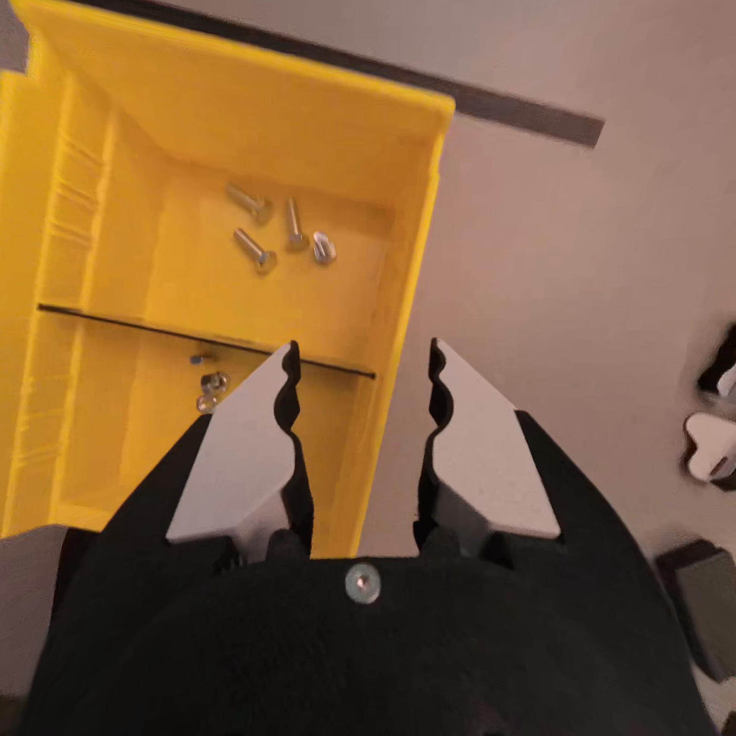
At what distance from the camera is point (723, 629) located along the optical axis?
296 millimetres

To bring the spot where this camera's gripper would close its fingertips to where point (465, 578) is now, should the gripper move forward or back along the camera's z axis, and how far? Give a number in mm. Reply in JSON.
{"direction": "back", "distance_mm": 103}

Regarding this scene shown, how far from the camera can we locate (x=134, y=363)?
251 millimetres

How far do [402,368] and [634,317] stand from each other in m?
0.204

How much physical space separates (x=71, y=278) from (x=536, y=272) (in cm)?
33.2

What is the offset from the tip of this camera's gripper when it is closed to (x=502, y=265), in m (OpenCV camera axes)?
(0.114, -0.073, 0.105)

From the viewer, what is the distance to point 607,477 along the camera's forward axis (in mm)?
278

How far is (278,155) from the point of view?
0.213 m

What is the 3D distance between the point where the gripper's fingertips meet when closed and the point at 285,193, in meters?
0.169

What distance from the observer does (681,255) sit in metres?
0.262

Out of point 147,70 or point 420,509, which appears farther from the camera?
point 420,509

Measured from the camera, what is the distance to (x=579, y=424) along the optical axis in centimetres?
27.1

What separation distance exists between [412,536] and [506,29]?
427mm

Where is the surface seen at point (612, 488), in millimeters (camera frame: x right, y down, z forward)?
(222, 109, 281)

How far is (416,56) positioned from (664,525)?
0.476 metres

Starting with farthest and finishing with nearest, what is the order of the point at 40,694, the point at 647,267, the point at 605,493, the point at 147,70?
the point at 605,493
the point at 647,267
the point at 147,70
the point at 40,694

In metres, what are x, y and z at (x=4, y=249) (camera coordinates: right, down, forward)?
(-0.185, -0.060, 0.157)

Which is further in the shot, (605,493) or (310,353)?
(605,493)

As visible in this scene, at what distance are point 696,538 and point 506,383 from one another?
10.41 inches

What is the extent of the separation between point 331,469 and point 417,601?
0.224 meters

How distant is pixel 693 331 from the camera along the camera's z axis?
268 millimetres

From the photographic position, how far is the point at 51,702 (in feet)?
0.137

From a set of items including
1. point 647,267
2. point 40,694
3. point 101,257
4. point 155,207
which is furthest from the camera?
point 647,267

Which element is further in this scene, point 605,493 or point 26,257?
point 605,493

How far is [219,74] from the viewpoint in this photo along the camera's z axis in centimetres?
15.8

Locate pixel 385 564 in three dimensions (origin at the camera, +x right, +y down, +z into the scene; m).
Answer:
(0.003, 0.033, 0.052)

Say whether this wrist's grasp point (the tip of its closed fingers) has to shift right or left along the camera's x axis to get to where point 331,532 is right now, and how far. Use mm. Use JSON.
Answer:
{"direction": "left", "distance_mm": 27}
